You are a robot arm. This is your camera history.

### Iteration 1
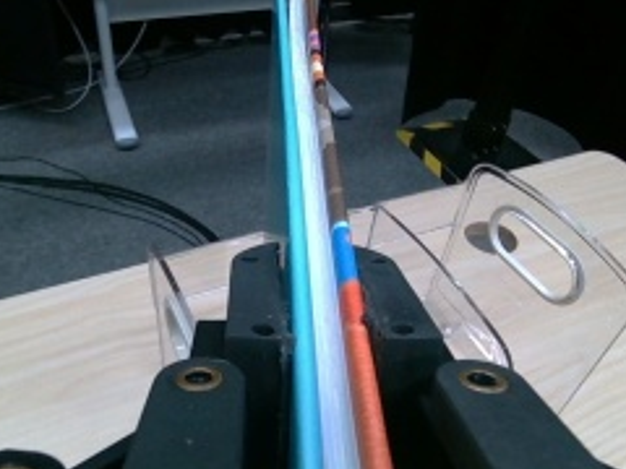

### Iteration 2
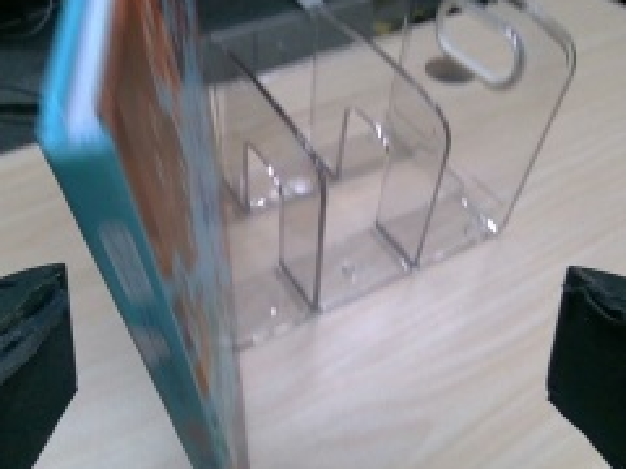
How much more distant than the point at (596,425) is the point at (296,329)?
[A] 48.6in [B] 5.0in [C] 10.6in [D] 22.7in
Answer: [C]
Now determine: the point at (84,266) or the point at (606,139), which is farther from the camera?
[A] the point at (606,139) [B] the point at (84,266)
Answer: [A]
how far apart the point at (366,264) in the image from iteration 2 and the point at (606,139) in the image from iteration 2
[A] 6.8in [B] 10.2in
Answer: [B]
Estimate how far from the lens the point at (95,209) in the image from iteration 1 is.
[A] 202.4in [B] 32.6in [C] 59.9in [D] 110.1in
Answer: [C]
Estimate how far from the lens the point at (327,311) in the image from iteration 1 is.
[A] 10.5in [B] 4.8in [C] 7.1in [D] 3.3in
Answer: [D]
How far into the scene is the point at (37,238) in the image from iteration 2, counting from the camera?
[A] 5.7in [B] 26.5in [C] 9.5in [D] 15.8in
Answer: [D]
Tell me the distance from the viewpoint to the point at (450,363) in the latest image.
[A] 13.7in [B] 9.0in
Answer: [A]
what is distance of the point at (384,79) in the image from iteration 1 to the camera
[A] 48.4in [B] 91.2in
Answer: [B]
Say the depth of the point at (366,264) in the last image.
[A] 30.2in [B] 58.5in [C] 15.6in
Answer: [C]
